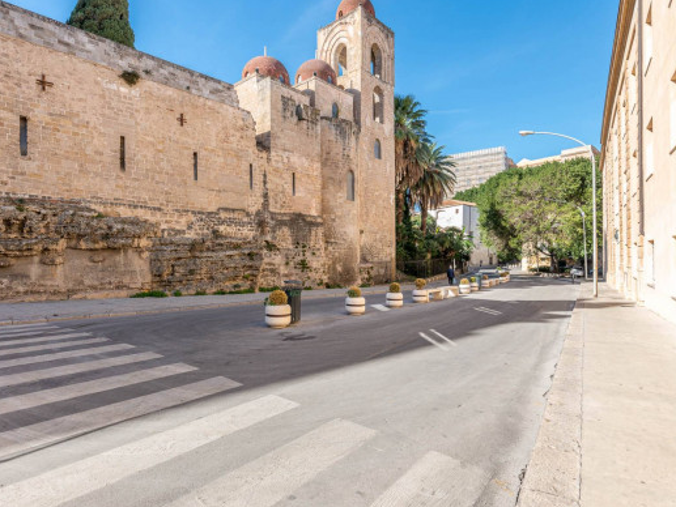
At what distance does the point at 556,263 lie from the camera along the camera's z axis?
182ft

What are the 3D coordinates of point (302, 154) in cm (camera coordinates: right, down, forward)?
(-234, -659, 2656)

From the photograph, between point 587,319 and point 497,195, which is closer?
point 587,319

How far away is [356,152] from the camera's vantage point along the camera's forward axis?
30384mm

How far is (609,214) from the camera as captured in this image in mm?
28636

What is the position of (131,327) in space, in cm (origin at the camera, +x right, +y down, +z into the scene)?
(-523, 187, 1016)

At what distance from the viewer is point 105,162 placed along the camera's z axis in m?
18.0

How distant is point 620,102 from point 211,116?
68.9 ft

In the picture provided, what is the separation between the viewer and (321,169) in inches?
1109

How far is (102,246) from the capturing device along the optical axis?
55.9ft

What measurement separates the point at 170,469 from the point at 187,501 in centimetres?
52

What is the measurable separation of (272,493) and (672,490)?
2.76m

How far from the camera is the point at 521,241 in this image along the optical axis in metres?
43.9

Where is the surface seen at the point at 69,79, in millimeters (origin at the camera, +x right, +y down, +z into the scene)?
(-11378, -7421, 16938)

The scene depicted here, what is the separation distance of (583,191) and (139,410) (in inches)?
2063

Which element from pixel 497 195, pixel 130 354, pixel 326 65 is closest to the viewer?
pixel 130 354

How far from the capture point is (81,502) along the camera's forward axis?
2807mm

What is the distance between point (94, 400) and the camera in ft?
16.0

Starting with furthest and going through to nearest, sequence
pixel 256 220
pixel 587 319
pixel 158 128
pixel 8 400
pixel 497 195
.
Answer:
pixel 497 195 > pixel 256 220 > pixel 158 128 > pixel 587 319 > pixel 8 400

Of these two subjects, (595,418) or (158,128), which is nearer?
(595,418)

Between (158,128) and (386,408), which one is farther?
(158,128)

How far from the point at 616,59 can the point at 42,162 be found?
26326 mm

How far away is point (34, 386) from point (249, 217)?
18.8 meters
